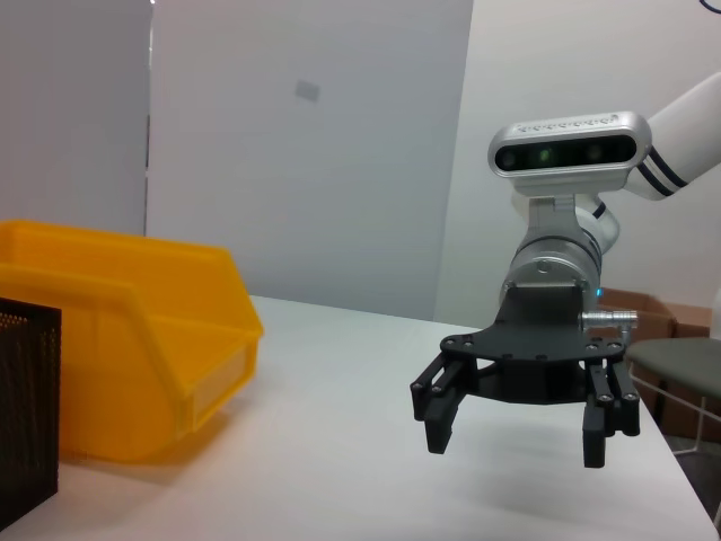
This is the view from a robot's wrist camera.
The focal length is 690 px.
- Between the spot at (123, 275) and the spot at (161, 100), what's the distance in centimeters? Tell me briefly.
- About 41 cm.
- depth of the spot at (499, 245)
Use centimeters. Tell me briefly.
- It's roughly 269 cm from the lens.
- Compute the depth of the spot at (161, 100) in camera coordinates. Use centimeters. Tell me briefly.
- Around 88 cm.
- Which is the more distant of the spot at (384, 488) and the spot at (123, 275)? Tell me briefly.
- The spot at (123, 275) is deeper.
